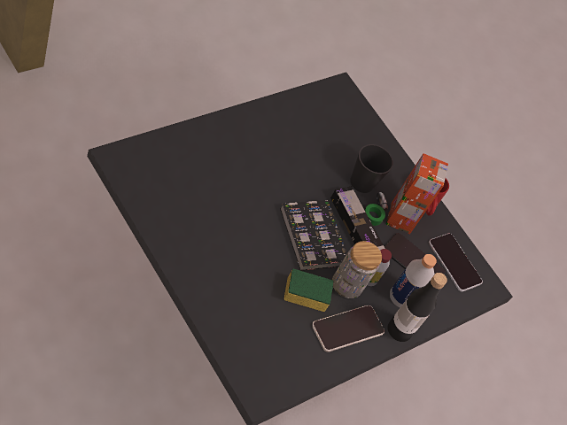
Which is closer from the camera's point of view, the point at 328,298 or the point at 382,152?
the point at 328,298

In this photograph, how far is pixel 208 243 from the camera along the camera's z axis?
93.73 inches

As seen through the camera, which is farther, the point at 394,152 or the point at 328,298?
the point at 394,152

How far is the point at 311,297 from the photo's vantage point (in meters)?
2.329

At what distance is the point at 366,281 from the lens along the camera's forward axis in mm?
2346

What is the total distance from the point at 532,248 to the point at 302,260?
4.568ft

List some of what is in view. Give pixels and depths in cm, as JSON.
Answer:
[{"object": "jar", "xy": [357, 269], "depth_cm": 231.0}]

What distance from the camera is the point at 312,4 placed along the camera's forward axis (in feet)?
12.844

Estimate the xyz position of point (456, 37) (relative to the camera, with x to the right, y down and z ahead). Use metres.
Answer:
(0.664, -0.671, 4.045)

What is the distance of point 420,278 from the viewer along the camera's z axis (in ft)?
7.675

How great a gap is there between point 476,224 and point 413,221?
106.2 centimetres

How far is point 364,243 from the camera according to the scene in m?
2.333

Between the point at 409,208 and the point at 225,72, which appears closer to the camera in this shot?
the point at 409,208

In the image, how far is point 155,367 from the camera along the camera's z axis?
9.511 feet

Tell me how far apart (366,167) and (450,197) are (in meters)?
1.120

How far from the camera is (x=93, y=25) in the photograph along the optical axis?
354.6 cm

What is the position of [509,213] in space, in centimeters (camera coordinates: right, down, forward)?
(77.4, 0.5, 360.5)

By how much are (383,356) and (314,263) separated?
0.859ft
